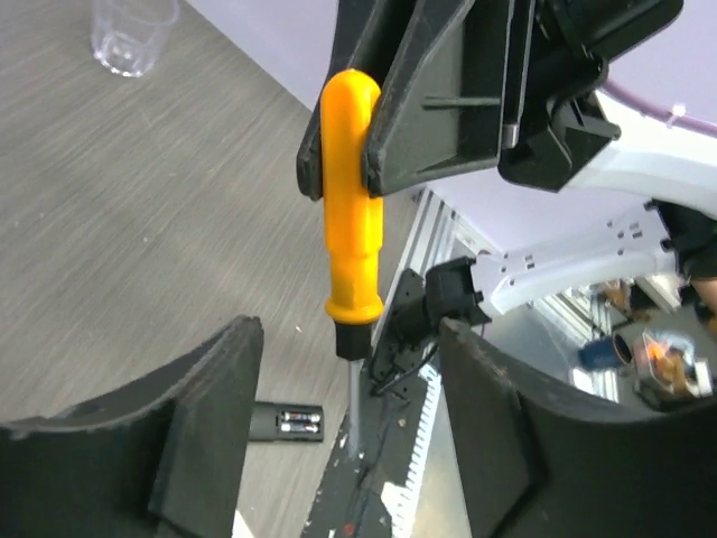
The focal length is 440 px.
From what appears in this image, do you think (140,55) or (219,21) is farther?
(219,21)

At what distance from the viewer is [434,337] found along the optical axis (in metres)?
0.578

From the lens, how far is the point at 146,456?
66 mm

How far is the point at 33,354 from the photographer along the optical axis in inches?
14.09

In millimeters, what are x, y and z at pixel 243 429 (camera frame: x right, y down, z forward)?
(-33, 45, 124)

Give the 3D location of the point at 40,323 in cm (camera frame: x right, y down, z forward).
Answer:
(-27.1, 4.4, 37.0)

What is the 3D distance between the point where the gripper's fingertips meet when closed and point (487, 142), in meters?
0.088

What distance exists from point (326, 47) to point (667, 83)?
488 mm

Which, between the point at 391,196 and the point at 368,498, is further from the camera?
the point at 391,196

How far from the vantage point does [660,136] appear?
30.1 cm

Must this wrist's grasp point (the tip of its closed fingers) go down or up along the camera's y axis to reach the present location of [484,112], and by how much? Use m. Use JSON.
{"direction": "up", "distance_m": 0.078}

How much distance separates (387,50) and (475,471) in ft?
0.442

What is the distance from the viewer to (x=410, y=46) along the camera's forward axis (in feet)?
0.428

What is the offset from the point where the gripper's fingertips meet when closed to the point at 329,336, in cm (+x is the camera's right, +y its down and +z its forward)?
(-3.3, 6.3, 39.6)

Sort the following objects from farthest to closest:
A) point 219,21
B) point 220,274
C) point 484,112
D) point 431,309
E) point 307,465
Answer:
point 219,21
point 431,309
point 220,274
point 307,465
point 484,112

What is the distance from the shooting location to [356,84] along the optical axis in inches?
4.62

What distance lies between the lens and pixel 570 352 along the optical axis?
34.35 inches

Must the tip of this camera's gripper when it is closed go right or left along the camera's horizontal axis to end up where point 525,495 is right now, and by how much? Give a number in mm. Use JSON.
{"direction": "right", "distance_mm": 32}

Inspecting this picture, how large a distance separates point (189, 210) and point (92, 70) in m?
0.200

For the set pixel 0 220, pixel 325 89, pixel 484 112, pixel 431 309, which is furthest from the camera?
pixel 431 309

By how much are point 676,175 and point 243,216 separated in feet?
1.440

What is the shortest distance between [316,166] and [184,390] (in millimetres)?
71

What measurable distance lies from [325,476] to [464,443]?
0.395 m

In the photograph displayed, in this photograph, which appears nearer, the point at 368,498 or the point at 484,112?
the point at 484,112

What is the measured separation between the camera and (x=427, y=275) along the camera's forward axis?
0.546 m

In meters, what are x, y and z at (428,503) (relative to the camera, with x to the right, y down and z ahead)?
(0.083, 0.279, 0.524)

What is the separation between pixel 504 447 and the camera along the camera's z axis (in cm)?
8.5
